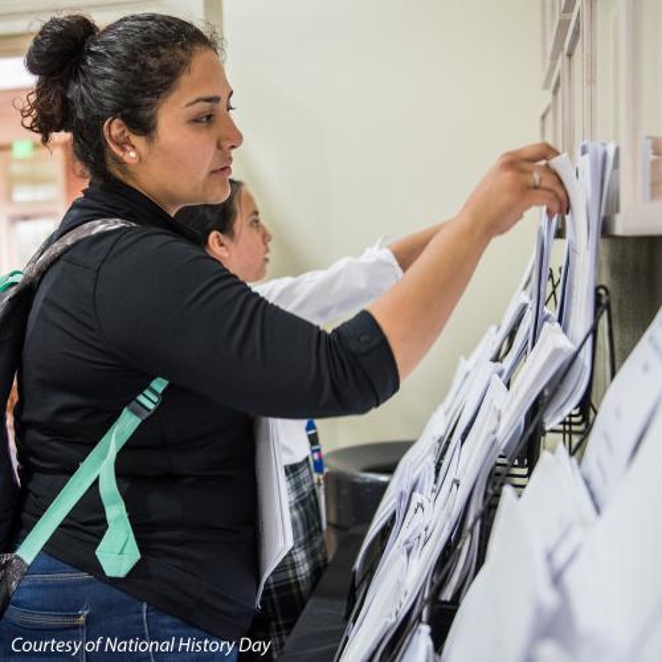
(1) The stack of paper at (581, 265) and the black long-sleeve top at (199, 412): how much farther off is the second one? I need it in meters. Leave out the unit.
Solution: 0.19
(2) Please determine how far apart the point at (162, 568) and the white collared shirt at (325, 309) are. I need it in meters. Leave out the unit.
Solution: 1.01
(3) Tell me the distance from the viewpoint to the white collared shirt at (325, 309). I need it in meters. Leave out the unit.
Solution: 2.36
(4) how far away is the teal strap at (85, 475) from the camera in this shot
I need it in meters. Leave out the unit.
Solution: 1.39
